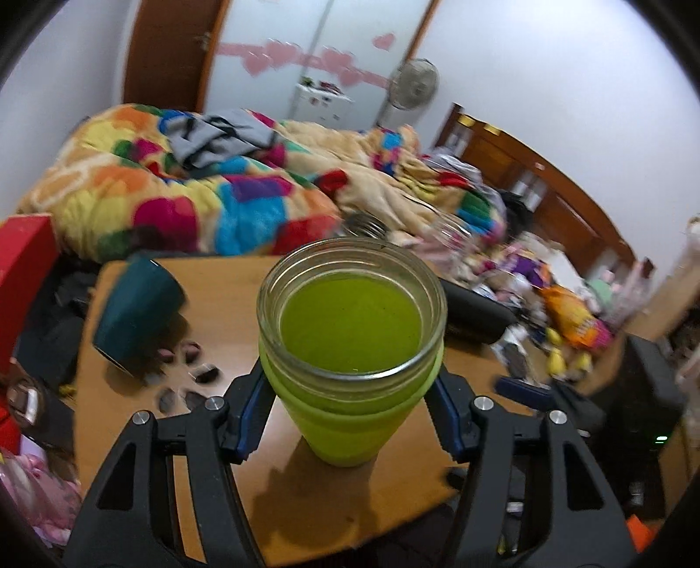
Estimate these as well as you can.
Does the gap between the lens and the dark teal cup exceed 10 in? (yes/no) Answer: No
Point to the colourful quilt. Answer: column 197, row 188
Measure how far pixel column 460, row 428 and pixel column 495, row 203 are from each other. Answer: 37.2 in
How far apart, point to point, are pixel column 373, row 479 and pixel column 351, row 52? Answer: 92.3 in
